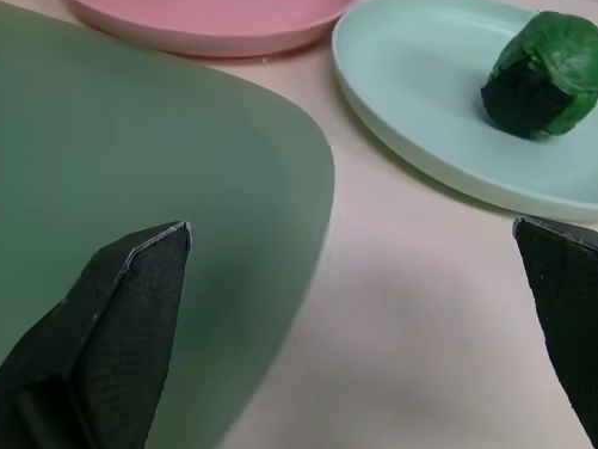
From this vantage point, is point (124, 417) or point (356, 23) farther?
point (356, 23)

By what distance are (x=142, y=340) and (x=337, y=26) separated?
22.0 centimetres

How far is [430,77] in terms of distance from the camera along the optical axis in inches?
10.41

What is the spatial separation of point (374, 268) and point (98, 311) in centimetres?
12.1

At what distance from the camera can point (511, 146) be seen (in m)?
0.23

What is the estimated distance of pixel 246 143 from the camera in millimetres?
207

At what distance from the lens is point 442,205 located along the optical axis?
200 mm

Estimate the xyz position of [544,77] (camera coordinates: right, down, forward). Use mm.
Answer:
(114, -68, 213)

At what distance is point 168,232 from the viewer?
8.9cm

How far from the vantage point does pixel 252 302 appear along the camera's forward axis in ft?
0.51

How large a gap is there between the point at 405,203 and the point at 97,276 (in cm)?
14.8

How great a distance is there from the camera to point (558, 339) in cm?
8.6

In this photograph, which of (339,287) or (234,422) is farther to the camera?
(339,287)

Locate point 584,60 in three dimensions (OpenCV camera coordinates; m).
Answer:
(0.131, -0.075, 0.210)

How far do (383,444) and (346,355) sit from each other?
0.03 m

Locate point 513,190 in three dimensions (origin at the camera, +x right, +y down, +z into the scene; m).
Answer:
(0.089, -0.014, 0.192)

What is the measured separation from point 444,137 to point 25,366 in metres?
0.21

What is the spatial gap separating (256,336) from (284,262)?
30 millimetres

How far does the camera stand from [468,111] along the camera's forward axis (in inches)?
9.74

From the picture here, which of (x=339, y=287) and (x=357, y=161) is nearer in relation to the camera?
(x=339, y=287)

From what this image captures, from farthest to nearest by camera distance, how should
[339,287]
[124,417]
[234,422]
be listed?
[339,287] > [234,422] > [124,417]

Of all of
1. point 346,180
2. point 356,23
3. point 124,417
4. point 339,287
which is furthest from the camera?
point 356,23

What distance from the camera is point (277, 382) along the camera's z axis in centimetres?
14.0
